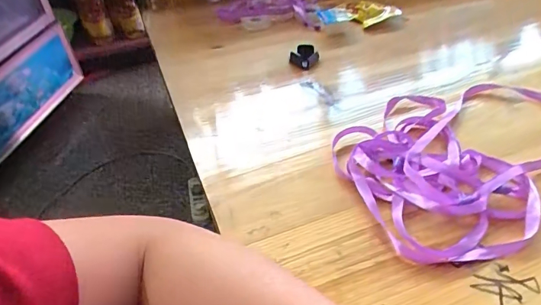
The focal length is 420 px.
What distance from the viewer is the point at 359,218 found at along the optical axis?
35.8 cm

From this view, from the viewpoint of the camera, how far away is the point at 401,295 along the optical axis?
302mm

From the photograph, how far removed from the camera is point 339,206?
0.376 meters

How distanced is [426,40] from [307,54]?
0.786 feet

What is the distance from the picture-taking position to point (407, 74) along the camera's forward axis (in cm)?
57.6

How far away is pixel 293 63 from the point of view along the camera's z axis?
58.6 centimetres

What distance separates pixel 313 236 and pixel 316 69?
0.264 metres

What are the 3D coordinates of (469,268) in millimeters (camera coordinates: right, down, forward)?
(151, 88, 315)

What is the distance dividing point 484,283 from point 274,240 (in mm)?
162

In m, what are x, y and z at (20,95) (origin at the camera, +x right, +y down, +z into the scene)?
(-1.017, -0.232, 1.772)

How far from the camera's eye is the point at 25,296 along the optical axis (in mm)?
214

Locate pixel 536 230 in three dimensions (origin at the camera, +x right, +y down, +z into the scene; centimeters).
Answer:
(21.1, 6.2, 32.8)

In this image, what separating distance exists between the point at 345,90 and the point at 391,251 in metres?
0.290

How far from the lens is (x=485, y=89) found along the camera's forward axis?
489 millimetres

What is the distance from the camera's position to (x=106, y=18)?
235.9 centimetres

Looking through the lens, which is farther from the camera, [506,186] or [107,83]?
[107,83]

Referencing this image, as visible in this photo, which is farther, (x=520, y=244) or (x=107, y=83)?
(x=107, y=83)

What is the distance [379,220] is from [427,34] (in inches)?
17.23

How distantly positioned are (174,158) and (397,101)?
1.321 metres

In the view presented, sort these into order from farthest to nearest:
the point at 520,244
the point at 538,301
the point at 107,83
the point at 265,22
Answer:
1. the point at 107,83
2. the point at 265,22
3. the point at 520,244
4. the point at 538,301

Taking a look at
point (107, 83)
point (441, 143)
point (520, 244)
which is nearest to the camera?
point (520, 244)

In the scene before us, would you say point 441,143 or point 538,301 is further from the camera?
point 441,143

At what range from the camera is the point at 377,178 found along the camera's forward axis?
1.263 feet
